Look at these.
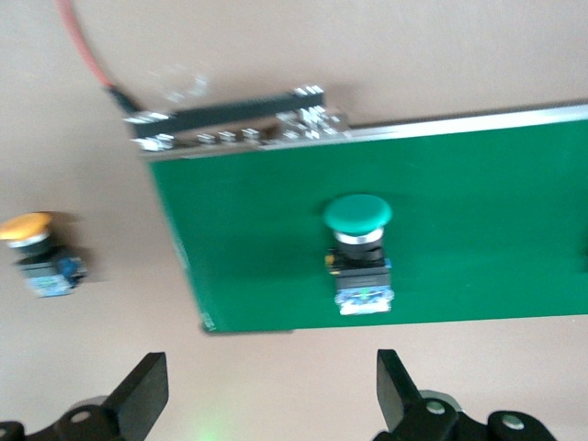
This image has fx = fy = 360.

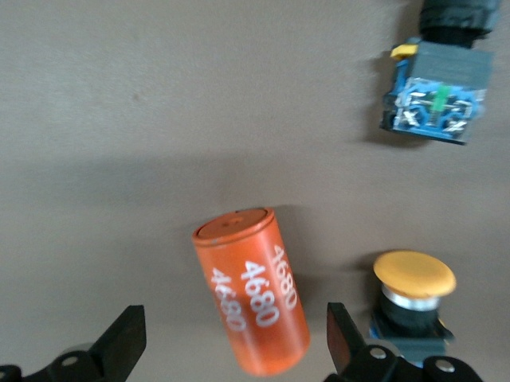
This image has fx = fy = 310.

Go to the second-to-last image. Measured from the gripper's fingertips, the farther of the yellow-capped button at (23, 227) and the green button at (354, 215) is the yellow-capped button.
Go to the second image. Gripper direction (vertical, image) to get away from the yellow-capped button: down.
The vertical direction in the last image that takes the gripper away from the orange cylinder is down.
